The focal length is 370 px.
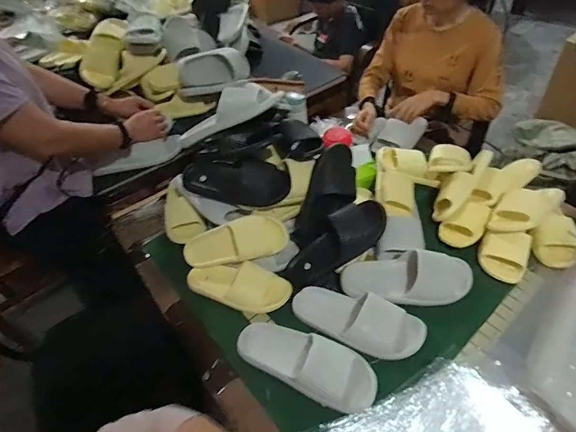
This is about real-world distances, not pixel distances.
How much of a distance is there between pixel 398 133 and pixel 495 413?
824 mm

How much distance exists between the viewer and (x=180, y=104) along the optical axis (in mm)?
1185

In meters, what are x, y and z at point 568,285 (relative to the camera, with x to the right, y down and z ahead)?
(0.597, 0.148, 0.752)

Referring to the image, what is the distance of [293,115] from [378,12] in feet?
3.58

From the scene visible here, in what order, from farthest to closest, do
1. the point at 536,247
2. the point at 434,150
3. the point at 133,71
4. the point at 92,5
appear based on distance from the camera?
1. the point at 92,5
2. the point at 133,71
3. the point at 434,150
4. the point at 536,247

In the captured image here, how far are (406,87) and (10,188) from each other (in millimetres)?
1171

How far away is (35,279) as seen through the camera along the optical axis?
135.4 cm

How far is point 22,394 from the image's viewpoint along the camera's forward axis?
3.565 ft

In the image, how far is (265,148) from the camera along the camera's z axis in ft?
2.94

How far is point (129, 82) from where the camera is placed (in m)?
1.20

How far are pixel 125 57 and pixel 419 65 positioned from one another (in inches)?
37.42

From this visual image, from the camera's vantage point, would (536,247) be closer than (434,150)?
Yes

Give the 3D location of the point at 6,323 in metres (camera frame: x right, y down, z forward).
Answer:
(-0.959, 0.368, 1.332)

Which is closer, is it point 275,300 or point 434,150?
point 275,300

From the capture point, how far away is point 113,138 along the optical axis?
3.189ft

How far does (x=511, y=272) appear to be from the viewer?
0.79m

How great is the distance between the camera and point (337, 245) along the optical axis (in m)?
0.84

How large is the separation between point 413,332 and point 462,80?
0.85 m

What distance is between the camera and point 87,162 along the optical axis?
96.8 cm

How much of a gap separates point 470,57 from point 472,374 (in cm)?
93.6

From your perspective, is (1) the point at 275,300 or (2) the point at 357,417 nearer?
(2) the point at 357,417

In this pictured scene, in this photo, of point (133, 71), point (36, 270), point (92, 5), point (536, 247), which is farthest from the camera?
point (92, 5)

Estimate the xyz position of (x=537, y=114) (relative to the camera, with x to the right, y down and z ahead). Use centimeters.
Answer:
(138.0, -55.9, 196.8)
